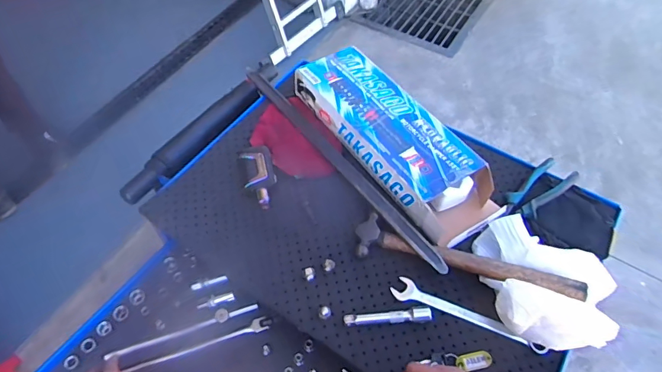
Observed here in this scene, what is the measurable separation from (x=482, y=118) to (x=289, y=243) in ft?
5.43

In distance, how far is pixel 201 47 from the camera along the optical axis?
2460mm

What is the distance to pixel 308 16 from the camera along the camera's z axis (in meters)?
2.39

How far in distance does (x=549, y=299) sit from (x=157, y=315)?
600 millimetres

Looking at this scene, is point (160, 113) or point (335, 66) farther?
point (160, 113)

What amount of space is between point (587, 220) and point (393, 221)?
0.32 metres

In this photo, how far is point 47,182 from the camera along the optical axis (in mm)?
1941

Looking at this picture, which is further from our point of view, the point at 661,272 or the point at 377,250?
the point at 661,272

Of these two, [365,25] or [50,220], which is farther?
[365,25]

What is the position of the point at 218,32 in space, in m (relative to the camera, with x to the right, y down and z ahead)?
(-0.615, -0.839, 2.509)

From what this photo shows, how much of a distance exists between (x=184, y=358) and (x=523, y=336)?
50.2 cm

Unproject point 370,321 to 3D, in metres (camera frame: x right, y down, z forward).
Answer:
(0.056, 0.194, 0.656)

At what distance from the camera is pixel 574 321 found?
608 millimetres

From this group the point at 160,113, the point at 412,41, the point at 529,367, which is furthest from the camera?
the point at 412,41

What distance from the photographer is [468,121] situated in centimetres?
218.2

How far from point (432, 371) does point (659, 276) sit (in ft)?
5.45

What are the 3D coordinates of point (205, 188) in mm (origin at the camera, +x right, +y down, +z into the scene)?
(-215, 5, 785)

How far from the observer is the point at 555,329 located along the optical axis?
24.15 inches

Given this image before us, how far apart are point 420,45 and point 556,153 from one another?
0.90 metres

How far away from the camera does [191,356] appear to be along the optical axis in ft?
2.33

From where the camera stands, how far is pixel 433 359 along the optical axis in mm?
635

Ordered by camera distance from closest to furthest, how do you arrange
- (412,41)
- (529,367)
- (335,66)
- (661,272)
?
(529,367), (335,66), (661,272), (412,41)

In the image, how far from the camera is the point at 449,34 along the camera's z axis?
8.258 ft
